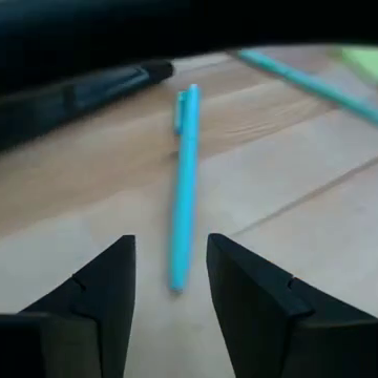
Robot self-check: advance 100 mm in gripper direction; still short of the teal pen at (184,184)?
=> no
